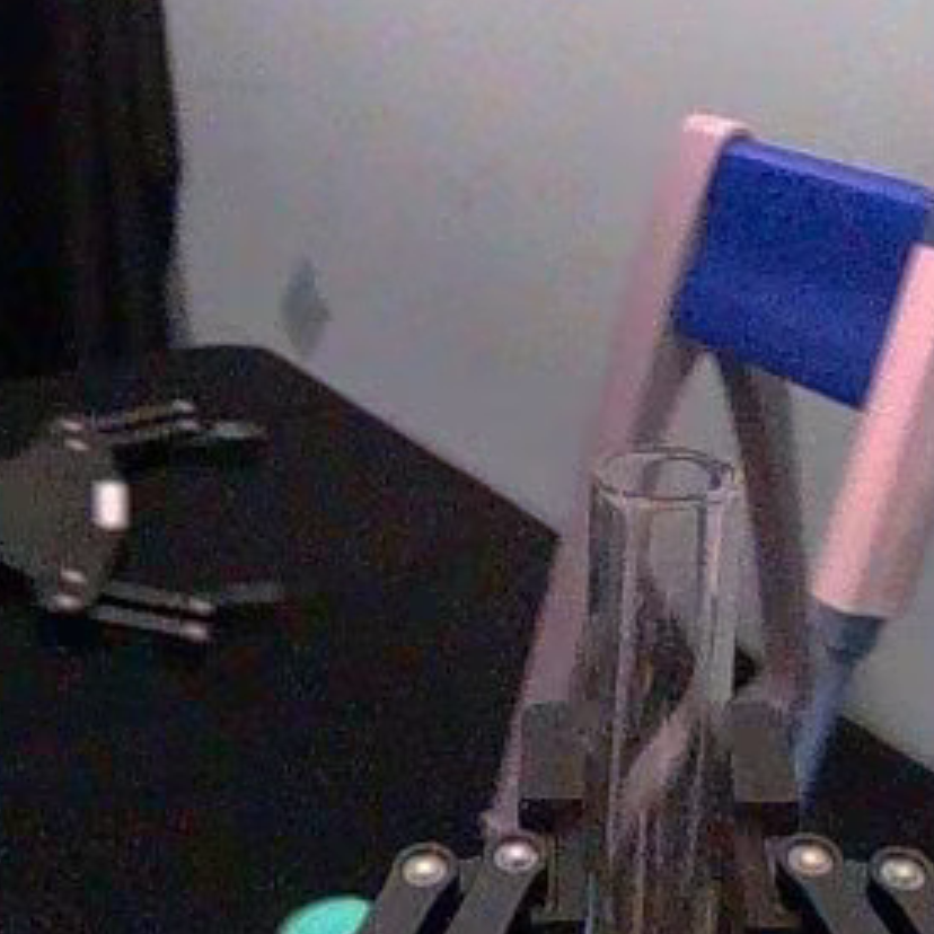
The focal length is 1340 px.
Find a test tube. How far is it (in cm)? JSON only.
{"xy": [661, 505], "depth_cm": 13.7}
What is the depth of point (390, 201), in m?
0.833
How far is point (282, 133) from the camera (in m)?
0.922
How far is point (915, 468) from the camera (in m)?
0.351
